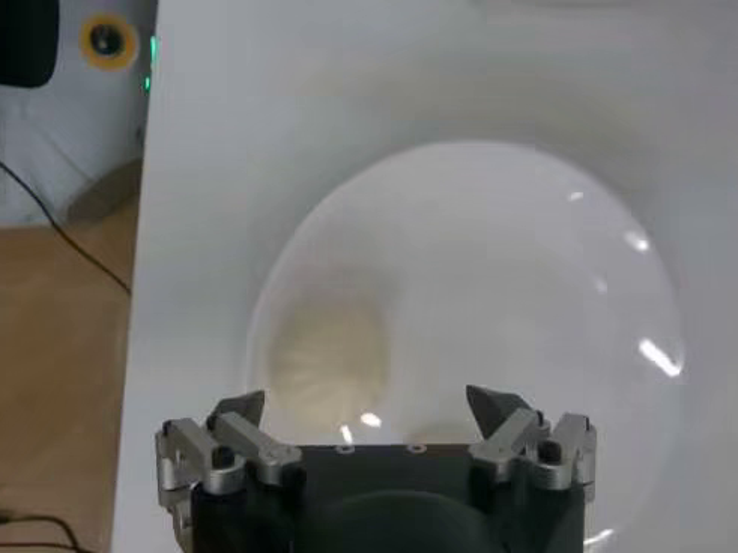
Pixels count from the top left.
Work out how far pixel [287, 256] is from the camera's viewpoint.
30.6 centimeters.
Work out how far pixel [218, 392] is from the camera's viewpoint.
32.6 centimeters.
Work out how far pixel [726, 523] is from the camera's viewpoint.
41.1 centimeters.
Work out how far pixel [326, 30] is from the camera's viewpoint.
33.5 centimeters.
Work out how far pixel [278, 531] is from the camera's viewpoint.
13.0 centimeters.
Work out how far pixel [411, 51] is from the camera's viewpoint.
34.7 centimeters.
